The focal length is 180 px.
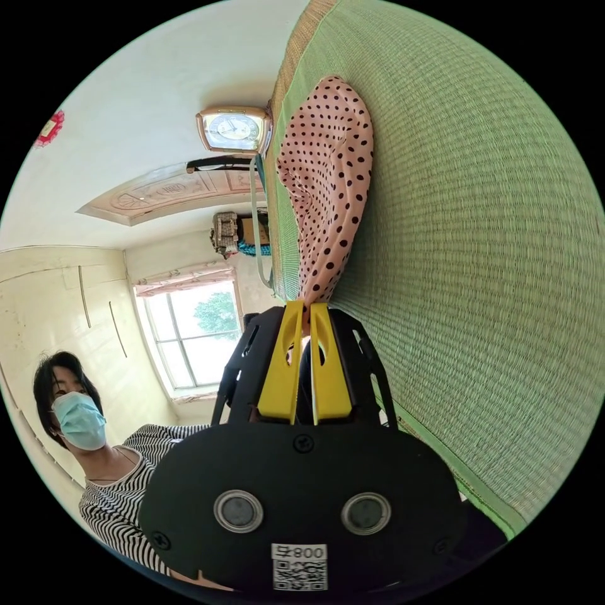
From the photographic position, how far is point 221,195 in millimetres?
1634

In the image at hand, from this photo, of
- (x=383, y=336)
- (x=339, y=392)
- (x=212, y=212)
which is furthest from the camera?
(x=212, y=212)

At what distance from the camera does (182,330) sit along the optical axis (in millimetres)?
3038

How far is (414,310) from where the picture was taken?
5.28 inches

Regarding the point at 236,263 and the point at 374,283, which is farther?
the point at 236,263

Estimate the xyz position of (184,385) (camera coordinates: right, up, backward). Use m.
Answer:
(-2.892, -1.874, -3.397)

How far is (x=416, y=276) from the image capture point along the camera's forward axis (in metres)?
0.127

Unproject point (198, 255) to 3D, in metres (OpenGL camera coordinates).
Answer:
(-1.823, 0.872, -2.618)

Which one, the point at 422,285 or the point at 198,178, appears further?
the point at 198,178

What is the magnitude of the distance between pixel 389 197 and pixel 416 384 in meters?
0.174

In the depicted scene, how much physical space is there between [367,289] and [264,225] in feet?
7.527

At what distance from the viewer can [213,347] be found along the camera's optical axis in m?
3.317

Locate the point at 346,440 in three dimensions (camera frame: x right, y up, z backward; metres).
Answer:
(0.013, -0.042, -0.045)

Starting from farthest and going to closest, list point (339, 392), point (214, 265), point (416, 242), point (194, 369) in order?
point (194, 369), point (214, 265), point (416, 242), point (339, 392)

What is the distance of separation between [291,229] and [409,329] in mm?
486

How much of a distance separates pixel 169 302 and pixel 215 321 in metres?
1.023

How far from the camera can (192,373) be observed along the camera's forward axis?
3364 millimetres

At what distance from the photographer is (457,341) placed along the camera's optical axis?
9.5 cm

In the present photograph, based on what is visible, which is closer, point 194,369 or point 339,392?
point 339,392

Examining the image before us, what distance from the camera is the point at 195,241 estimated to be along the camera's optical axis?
8.338 feet

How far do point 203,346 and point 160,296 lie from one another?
1.341 meters

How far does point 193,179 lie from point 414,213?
1804 millimetres

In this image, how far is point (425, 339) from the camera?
124 millimetres
